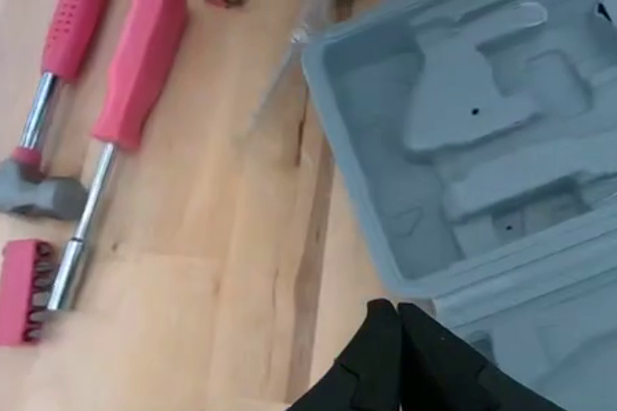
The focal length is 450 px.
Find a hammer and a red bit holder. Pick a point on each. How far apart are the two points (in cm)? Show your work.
Hammer: at (13, 189), depth ≈ 20.9 cm
Red bit holder: at (28, 265), depth ≈ 20.6 cm
Gap in the image plane ≈ 3.7 cm
Depth gap = 20.9 - 20.6 = 0.3 cm
Distance = sqrt(gap in the image plane^2 + depth gap^2) = sqrt(3.7^2 + 0.3^2) = 3.7 cm
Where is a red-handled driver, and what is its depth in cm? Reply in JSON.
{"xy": [156, 19], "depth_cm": 21.6}
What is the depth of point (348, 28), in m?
0.19
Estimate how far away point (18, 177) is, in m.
0.21
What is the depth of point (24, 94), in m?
0.24
